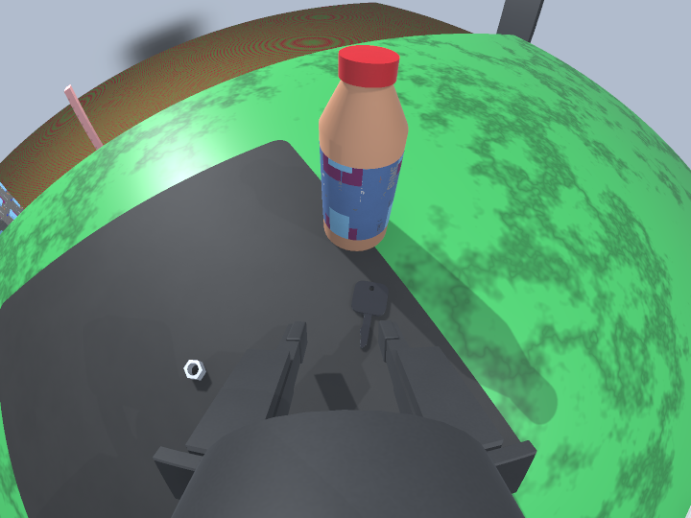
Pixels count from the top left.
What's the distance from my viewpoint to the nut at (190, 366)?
6.7 inches

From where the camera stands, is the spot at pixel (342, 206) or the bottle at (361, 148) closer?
the bottle at (361, 148)

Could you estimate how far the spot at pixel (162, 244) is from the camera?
8.8 inches

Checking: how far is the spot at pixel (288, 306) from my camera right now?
7.9 inches

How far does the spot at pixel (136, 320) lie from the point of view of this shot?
7.4 inches

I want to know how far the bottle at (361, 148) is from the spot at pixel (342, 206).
2.0 inches

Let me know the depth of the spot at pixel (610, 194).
11.4 inches

